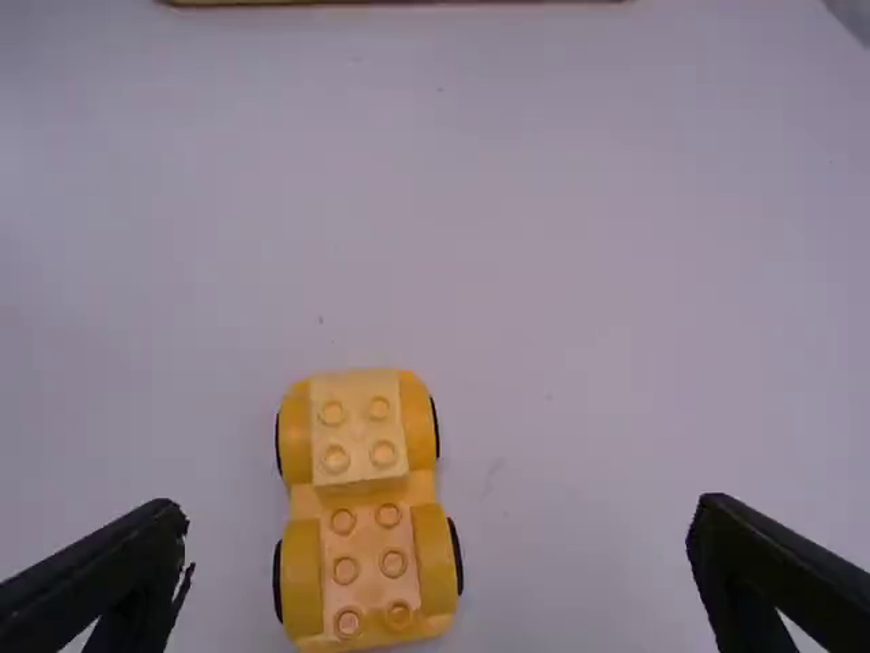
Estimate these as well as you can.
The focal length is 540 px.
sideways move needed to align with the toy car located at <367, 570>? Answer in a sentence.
The left-right offset of the toy car located at <367, 570> with respect to the end effector is 2.4 centimetres to the left.
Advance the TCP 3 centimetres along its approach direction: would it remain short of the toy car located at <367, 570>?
yes
